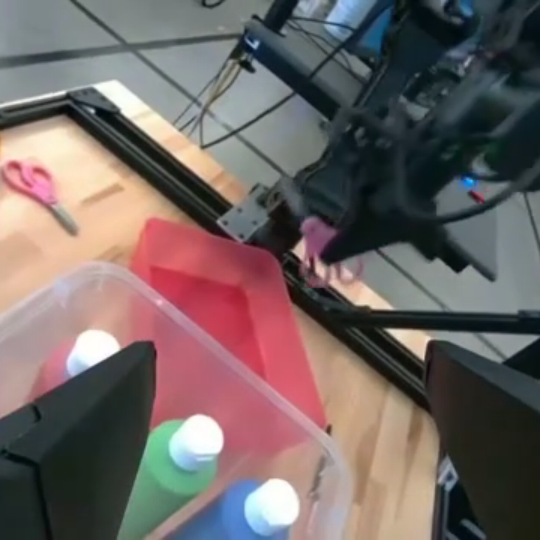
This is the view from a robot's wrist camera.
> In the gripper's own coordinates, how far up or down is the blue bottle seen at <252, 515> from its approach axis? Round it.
Move the gripper 7 inches down.
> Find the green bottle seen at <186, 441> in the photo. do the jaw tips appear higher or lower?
In the photo, the jaw tips appear higher than the green bottle seen at <186, 441>.
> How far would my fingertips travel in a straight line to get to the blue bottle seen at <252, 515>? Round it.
Something like 9 inches.
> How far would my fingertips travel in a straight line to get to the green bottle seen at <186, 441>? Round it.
Something like 8 inches.
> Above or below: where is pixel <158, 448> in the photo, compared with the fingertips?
Pixel <158, 448> appears below the fingertips in the photo.
